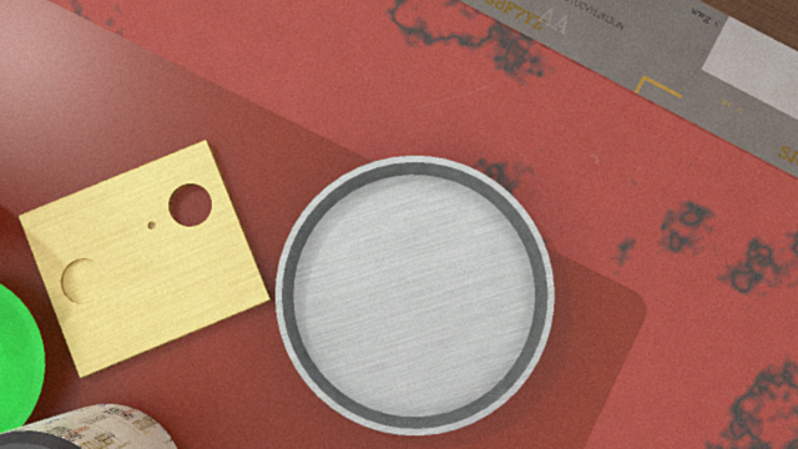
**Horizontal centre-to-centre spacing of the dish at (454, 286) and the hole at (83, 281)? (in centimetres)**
about 15.8 cm

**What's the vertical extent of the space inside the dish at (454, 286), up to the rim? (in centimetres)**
about 1.9 cm

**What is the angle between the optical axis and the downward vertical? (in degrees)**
about 5 deg

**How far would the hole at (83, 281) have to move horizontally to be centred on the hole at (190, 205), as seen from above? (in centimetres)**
about 6.2 cm

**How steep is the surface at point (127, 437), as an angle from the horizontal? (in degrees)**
about 90 deg

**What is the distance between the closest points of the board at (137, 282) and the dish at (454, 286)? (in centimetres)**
about 0.6 cm

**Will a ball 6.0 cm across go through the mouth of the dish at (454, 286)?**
yes

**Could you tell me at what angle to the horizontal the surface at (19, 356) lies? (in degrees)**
about 39 deg

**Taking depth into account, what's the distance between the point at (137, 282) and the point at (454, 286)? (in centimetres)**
about 15.2 cm

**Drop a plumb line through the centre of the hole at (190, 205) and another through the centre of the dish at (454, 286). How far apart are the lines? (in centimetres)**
about 11.6 cm

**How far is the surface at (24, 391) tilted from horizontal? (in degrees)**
about 46 deg

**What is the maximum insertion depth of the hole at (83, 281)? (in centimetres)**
about 0.3 cm

